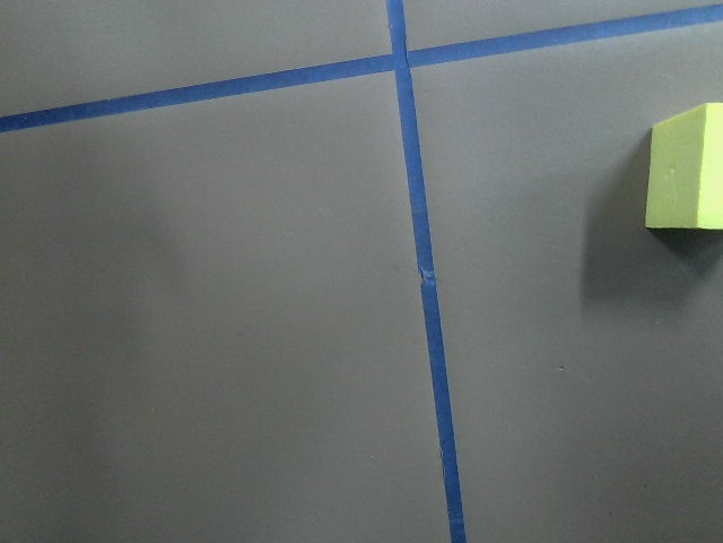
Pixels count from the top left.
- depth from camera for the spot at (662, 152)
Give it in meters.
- roughly 0.302 meters
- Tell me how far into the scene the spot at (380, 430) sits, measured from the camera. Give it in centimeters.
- roughly 34.6 centimeters
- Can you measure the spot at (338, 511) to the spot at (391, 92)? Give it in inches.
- roughly 10.9 inches
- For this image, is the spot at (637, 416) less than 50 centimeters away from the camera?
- yes
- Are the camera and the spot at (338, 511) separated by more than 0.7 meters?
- no
